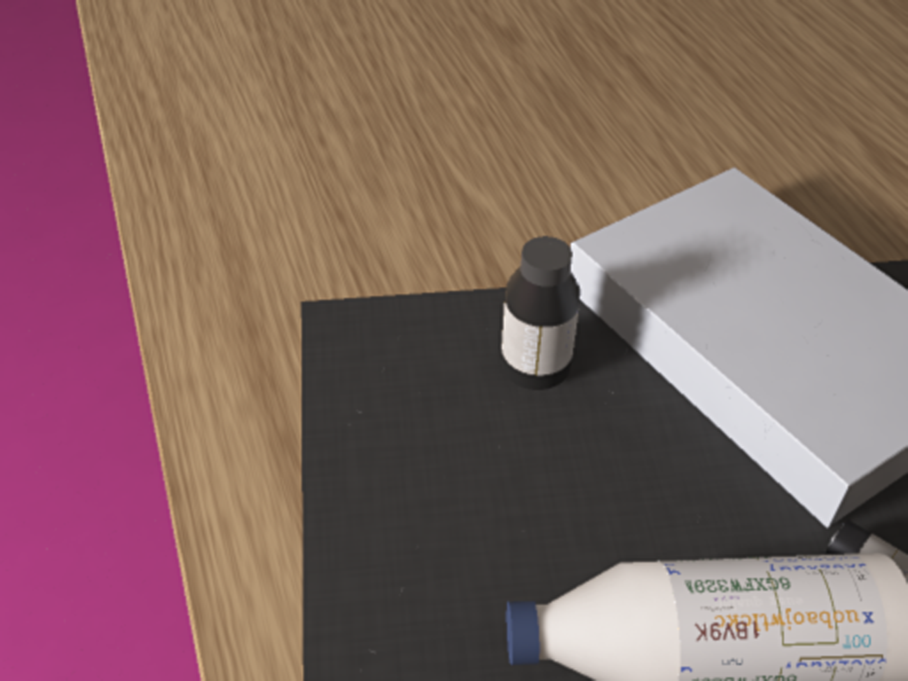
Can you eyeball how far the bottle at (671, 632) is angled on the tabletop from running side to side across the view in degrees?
3°
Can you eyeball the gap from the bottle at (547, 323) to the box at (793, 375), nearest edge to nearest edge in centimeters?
4.0 centimetres
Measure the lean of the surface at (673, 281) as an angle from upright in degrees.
90°
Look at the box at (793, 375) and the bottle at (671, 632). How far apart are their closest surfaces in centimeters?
4.1 centimetres
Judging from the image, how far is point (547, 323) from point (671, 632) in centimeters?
20.3 centimetres
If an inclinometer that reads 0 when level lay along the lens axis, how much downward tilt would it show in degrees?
47°
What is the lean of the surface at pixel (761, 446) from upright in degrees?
0°
